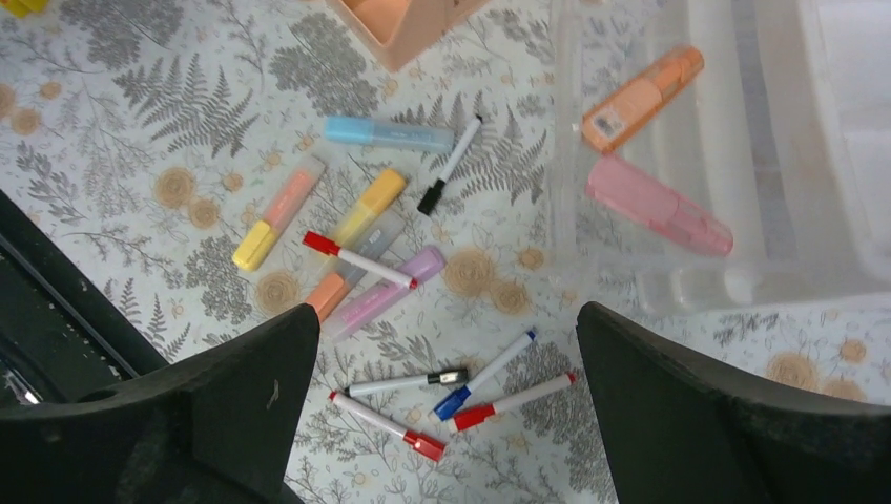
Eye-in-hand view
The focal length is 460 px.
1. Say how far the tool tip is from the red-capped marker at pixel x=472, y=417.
About 9.7 inches.
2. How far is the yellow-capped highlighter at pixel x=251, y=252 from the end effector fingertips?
About 11.8 inches.
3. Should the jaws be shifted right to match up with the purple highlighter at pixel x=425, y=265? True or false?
False.
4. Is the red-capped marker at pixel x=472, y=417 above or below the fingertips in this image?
Below.
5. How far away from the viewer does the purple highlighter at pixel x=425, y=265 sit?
About 15.1 inches.
